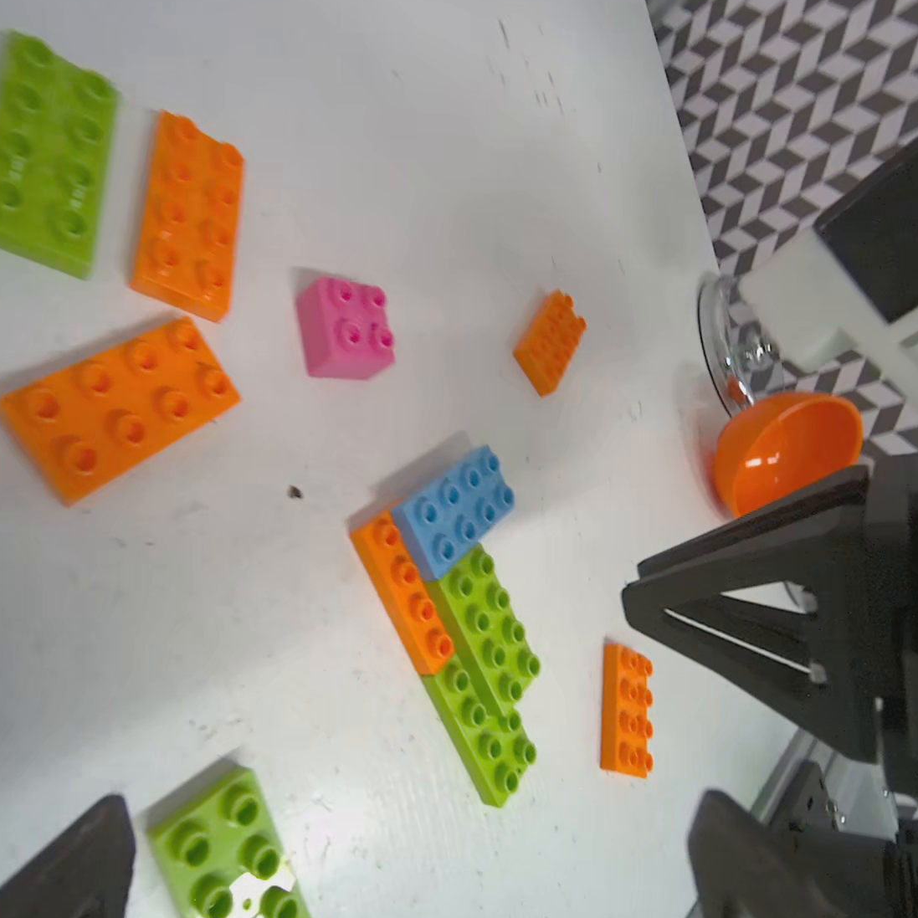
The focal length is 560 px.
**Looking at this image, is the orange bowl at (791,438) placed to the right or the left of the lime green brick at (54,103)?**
Right.

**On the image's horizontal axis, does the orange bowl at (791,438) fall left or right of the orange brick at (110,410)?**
Right.

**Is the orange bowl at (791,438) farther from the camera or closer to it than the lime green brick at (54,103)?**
Farther.

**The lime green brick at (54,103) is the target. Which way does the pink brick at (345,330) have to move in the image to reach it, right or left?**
Left.

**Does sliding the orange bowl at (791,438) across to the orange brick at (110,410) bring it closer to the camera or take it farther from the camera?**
Closer.

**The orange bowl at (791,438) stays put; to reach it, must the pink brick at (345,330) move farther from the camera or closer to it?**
Farther.

